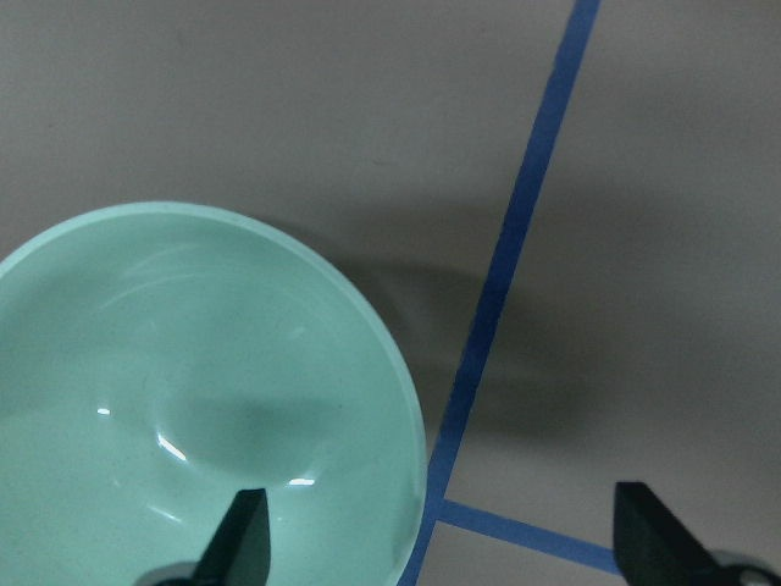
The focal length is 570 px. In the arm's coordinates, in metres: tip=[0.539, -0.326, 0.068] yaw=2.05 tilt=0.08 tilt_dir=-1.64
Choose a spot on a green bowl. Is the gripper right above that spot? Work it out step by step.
Green bowl: at (190, 360)
Where the gripper would land: (437, 430)
Gap right in the picture ≈ -0.092 m
Gap up in the picture ≈ 0.031 m
Picture right, in the arm's axes = (cos(yaw), sin(yaw)) = (cos(2.05), sin(2.05)) = (-0.461, 0.887)
Picture up, in the arm's axes = (-sin(yaw), cos(yaw)) = (-0.887, -0.461)
Move = gap right · picture right + gap up · picture up = -0.092 · (-0.461, 0.887) + 0.031 · (-0.887, -0.461) = (0.015, -0.096) m
New position = tip + move = (0.539, -0.326) + (0.015, -0.096) = (0.554, -0.422) m
Distance to move = √(0.015² + (-0.096)²) = 0.097 m
Lined up (within 0.02 m)? 0.097 ≥ 0.02, so no
